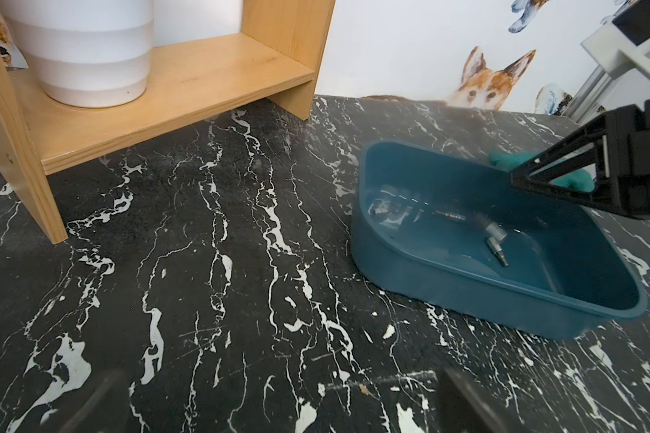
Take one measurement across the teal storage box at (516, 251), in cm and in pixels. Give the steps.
Real size ≈ 24.1 cm
Endpoints: (355, 204), (642, 288)
Apparent size = √((642 − 355)² + (288 − 204)²) = 299 px
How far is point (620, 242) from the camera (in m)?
0.422
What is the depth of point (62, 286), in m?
0.254
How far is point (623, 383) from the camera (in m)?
0.278
